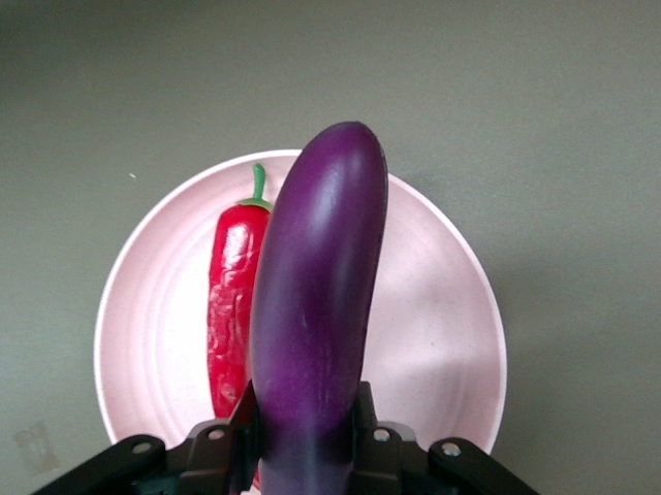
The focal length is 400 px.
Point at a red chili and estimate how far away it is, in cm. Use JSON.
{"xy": [229, 309], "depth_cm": 19.0}
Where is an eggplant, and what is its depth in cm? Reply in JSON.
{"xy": [315, 309], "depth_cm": 11.4}
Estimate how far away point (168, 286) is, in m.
0.212
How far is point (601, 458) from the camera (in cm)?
18.7
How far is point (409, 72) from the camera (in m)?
0.206
